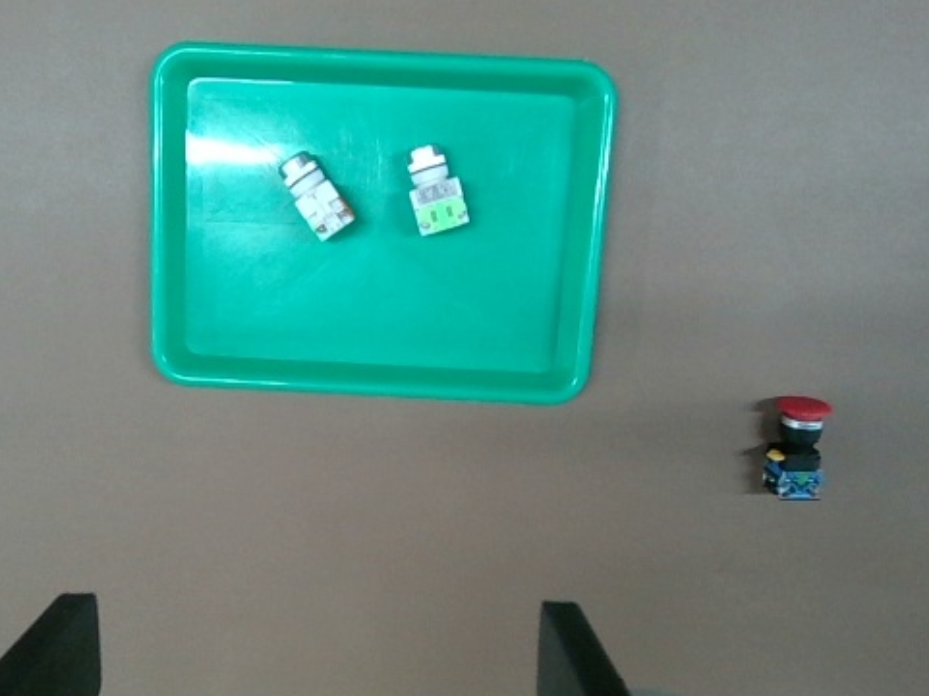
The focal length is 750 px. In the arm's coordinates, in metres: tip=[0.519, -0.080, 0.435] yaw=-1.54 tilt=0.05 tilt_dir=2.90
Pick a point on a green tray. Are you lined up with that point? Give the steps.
Green tray: pixel (381, 364)
Going straight down, the gripper lands at: (362, 363)
Error right in the image ≈ 0.015 m
Error up in the image ≈ -0.001 m
Image right, in the arm's axes = (cos(yaw), sin(yaw)) = (cos(-1.54), sin(-1.54)) = (0.031, -1.000)
Image up, in the arm's axes = (-sin(yaw), cos(yaw)) = (1.000, 0.031)
Move = error right · image right + error up · image up = 0.015 · (0.031, -1.000) + (-0.001) · (1.000, 0.031) = (-0.001, -0.015) m
Goal = tip + move = (0.519, -0.080) + (-0.001, -0.015) = (0.518, -0.095) m
Length of the move = √((-0.001)² + (-0.015)²) = 0.015 m
Lined up (within 0.02 m)? 0.015 < 0.02, so yes
